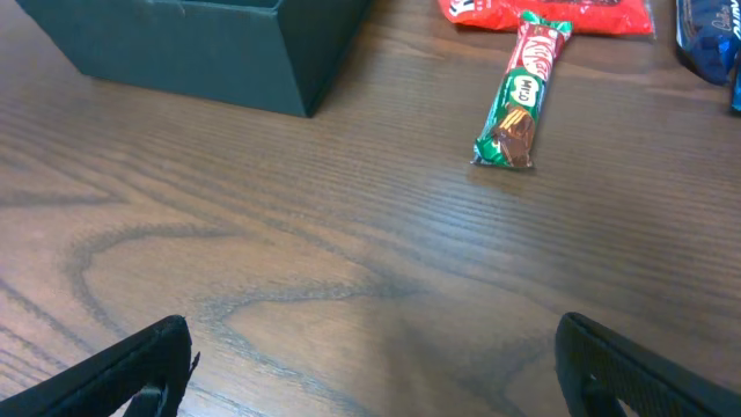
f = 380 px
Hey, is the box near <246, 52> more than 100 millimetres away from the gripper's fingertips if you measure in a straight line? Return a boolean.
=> true
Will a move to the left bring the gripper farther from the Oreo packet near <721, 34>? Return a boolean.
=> true
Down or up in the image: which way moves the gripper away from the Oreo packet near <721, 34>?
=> down
